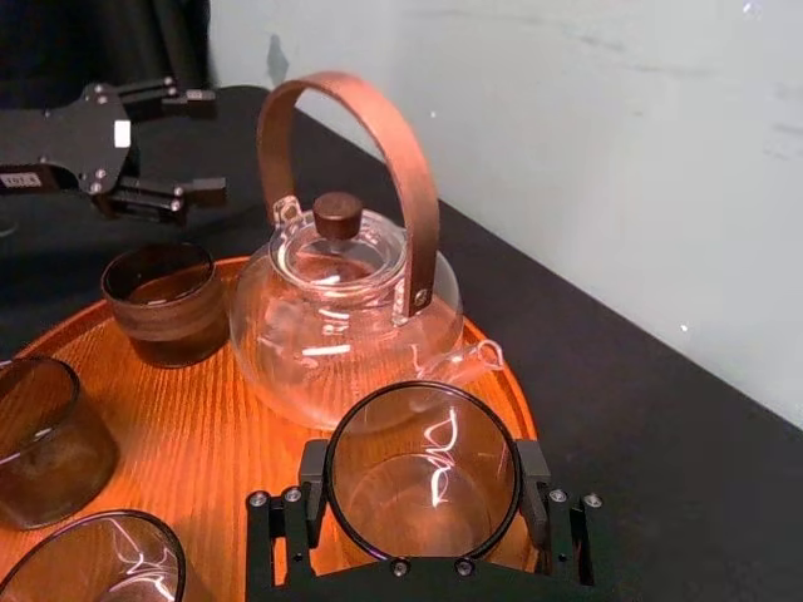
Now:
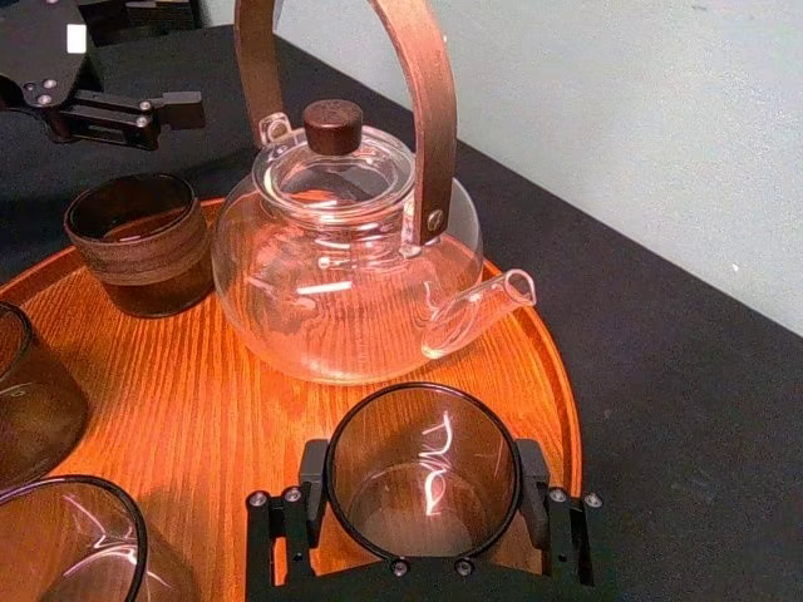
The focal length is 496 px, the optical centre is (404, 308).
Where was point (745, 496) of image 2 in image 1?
[682, 529]
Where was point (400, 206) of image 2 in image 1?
[393, 283]
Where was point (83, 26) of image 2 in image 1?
[127, 122]
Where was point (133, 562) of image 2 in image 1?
[160, 588]
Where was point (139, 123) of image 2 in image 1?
[174, 207]
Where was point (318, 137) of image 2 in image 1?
[325, 225]
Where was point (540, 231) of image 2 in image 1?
[515, 290]
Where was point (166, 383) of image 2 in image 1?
[185, 426]
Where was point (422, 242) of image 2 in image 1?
[410, 314]
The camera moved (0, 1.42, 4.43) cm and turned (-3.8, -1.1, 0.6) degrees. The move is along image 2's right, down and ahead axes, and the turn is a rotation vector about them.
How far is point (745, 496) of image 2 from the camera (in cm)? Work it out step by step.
In image 1: (682, 529)
Lens distortion: small
With the camera's turn undone = (682, 529) rotated by (3.8, 1.1, -0.6) degrees = (689, 490)
Parallax in x = 689 - 745 = -56 px
Pixels from centre = 689 - 404 = 285 px
Depth = (focal length · move right - pixels from centre · move ahead) / parallax = (496 · 0 - 285 · 4.43) / (-56) = (0 - 1262.55) / (-56) = -1262.55 / (-56) = 22.5 cm
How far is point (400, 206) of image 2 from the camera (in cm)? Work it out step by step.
In image 1: (393, 283)
Lens distortion: small
With the camera's turn undone = (393, 283) rotated by (3.8, 1.1, -0.6) degrees = (402, 250)
Parallax in y = 250 - 206 = 44 px
Pixels from centre = 250 - 308 = -58 px
Depth = (focal length · move down - pixels from centre · move ahead) / parallax = (496 · 1.42 - (-58) · 4.43) / 44 = (704.32 - (-256.94)) / 44 = 961.26 / 44 = 21.8 cm
